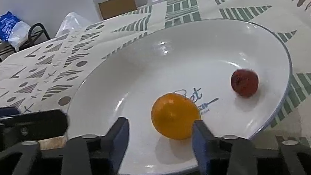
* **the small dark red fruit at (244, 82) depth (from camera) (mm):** 221
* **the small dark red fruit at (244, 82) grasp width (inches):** 0.9
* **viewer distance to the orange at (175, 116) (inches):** 8.3
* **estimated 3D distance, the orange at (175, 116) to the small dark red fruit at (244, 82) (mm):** 63
